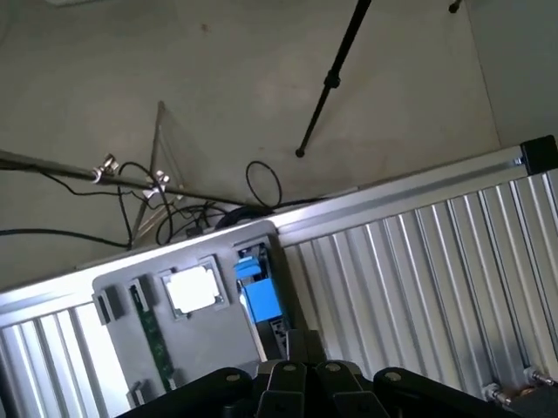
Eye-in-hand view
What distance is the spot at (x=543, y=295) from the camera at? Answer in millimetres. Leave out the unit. 397
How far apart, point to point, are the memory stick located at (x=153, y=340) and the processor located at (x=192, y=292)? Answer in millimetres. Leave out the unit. 64
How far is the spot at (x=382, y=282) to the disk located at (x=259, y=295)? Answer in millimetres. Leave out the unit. 212
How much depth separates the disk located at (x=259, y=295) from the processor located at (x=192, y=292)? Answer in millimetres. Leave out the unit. 136
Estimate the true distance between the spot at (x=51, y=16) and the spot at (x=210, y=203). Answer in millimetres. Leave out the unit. 867
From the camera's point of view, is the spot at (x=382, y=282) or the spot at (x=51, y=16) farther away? spot at (x=51, y=16)
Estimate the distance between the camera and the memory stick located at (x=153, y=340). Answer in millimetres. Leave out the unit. 356
